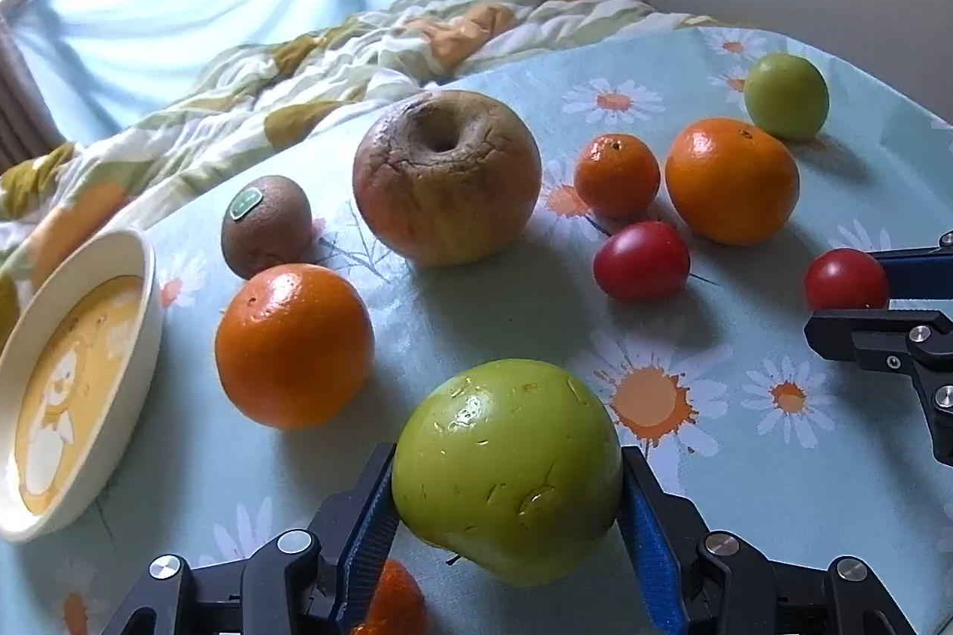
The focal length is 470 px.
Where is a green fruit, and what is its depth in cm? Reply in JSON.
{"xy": [506, 467], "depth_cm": 8.6}
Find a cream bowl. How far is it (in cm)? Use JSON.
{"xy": [127, 382], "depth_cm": 14.5}
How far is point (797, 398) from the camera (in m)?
0.141
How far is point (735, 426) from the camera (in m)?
0.140
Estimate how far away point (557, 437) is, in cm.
9.0
